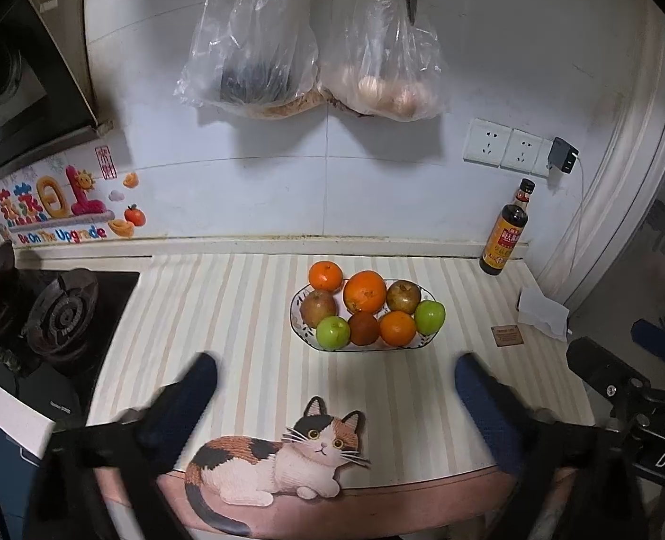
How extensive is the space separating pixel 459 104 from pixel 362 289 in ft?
1.216

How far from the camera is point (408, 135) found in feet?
1.519

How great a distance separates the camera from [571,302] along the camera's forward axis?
592 millimetres

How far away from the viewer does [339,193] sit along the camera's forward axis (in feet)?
1.816

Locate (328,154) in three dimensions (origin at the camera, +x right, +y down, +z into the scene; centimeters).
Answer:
(-0.6, -20.5, 49.1)

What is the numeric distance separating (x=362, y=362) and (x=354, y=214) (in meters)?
0.296

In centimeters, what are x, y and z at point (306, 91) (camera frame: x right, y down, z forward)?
(-3.7, -25.2, 35.6)

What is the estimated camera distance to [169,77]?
13.81 inches

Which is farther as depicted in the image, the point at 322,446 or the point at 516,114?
the point at 516,114

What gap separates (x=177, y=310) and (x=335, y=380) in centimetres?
33.7

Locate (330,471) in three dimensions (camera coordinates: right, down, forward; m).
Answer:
(-0.003, 0.287, 0.345)

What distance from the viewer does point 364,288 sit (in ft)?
1.608

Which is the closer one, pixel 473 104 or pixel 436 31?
pixel 436 31

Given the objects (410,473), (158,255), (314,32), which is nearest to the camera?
(314,32)

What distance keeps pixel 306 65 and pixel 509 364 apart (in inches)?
24.09

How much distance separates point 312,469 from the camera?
34.6 cm

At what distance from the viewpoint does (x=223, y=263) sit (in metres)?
0.618

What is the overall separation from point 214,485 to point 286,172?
54.0 centimetres

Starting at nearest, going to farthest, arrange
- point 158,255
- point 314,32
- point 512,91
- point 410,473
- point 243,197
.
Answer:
point 314,32
point 410,473
point 512,91
point 243,197
point 158,255

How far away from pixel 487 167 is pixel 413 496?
0.599 meters

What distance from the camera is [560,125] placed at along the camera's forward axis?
0.410 meters

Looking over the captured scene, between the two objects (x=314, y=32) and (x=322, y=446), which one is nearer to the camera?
(x=314, y=32)

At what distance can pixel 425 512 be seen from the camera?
11.59 inches
